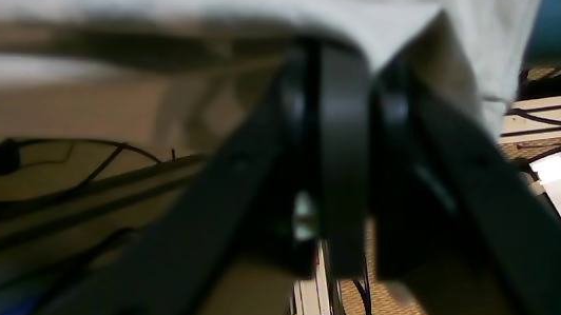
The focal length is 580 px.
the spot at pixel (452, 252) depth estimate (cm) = 7.7
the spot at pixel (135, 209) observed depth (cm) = 53.7
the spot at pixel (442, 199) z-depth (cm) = 7.9
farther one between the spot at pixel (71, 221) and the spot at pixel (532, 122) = spot at pixel (532, 122)
